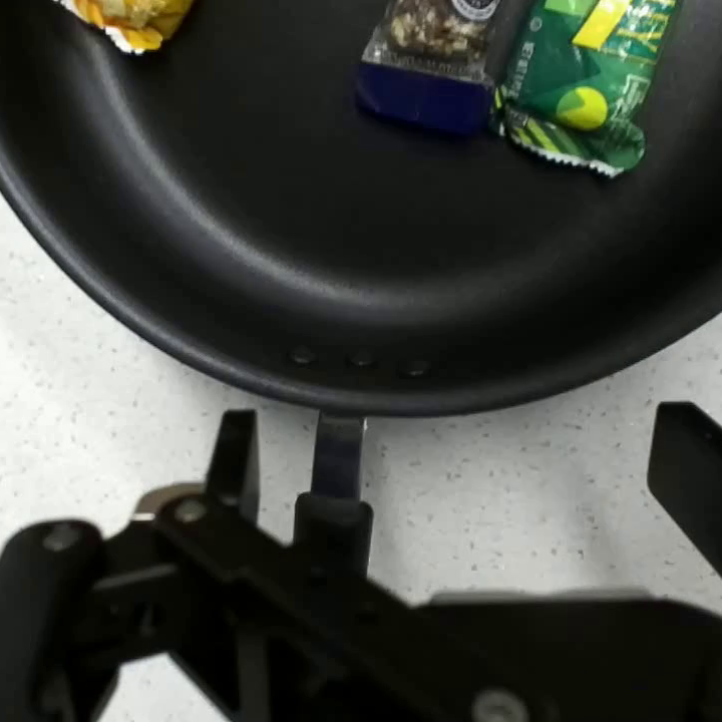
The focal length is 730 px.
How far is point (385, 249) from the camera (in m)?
0.267
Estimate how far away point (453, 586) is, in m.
0.320
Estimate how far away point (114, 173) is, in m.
0.273
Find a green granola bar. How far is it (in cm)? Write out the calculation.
Pixel: (589, 41)
Endpoints: (511, 58), (648, 89)
Apparent size = √((648 - 511)² + (89 - 58)²) = 140 px
Actual size ≈ 4.0 cm
Depth = focal length · actual size / apparent size = 730 · 4.0 / 140 = 20.9 cm
